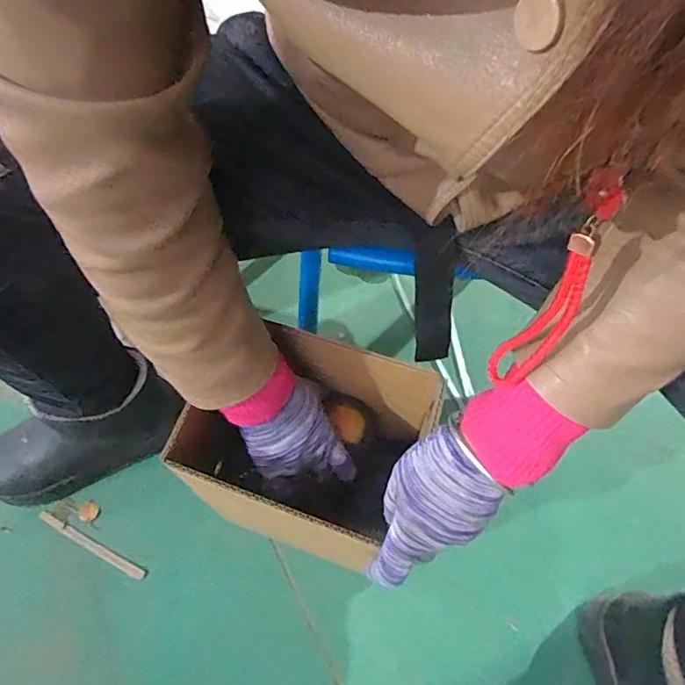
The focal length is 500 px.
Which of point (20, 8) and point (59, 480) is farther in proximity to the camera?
point (59, 480)

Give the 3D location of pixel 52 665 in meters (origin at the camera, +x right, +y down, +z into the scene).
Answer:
(-0.309, 0.344, 0.536)

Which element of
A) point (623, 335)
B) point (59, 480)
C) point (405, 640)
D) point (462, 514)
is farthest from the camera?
point (59, 480)

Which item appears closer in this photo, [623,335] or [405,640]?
[623,335]

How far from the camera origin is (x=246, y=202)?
0.358 m

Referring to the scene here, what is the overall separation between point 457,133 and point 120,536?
1.994ft

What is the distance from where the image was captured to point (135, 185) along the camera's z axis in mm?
233

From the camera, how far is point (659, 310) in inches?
10.56

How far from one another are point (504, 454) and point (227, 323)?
199 millimetres

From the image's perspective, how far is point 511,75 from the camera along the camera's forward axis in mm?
149

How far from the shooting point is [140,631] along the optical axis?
0.553 metres

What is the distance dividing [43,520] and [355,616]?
1.272 feet

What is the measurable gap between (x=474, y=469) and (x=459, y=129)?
0.232 metres

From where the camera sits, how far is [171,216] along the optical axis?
0.257 m

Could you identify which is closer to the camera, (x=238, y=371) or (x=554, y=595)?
(x=238, y=371)

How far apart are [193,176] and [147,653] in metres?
0.524

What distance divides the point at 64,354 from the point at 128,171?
0.263 metres

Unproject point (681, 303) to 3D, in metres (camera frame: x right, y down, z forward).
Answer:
(0.177, -0.020, 0.263)

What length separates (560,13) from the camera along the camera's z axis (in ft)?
0.431

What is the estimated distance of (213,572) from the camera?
0.584 metres

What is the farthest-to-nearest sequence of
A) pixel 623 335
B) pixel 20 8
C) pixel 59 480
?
pixel 59 480
pixel 623 335
pixel 20 8

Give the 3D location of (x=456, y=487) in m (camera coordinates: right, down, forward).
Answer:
(0.077, 0.099, 0.342)

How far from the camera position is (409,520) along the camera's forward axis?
354 mm
